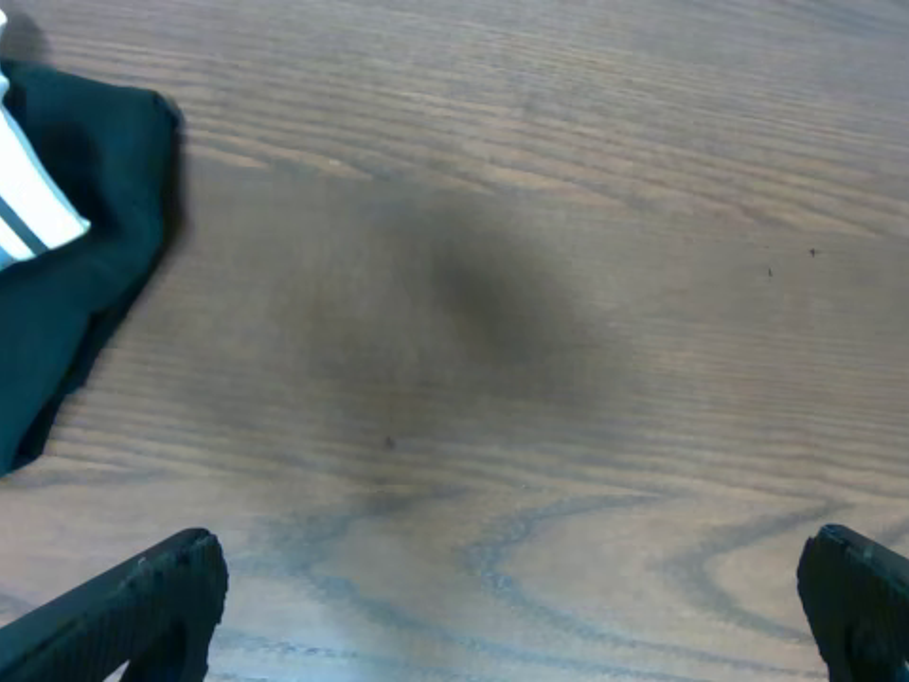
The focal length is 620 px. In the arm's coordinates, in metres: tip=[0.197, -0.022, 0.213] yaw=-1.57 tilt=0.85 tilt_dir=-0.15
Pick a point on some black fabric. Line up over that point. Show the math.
Black fabric: at (4, 343)
Going straight down, the gripper lands at: (435, 576)
Error right in the picture ≈ -0.197 m
Error up in the picture ≈ 0.094 m
Picture right, in the arm's axes = (cos(yaw), sin(yaw)) = (cos(-1.57), sin(-1.57)) = (0.001, -1.000)
Picture up, in the arm's axes = (-sin(yaw), cos(yaw)) = (1.000, 0.001)
Move = error right * picture right + error up * picture up = -0.197 * (0.001, -1.000) + 0.094 * (1.000, 0.001) = (0.094, 0.197) m
Goal = tip + move = (0.197, -0.022) + (0.094, 0.197) = (0.291, 0.175) m
Distance to move = sqrt(0.094^2 + 0.197^2) = 0.218 m
Lined up before moving (within 0.02 m)? 0.218 >= 0.02, so no
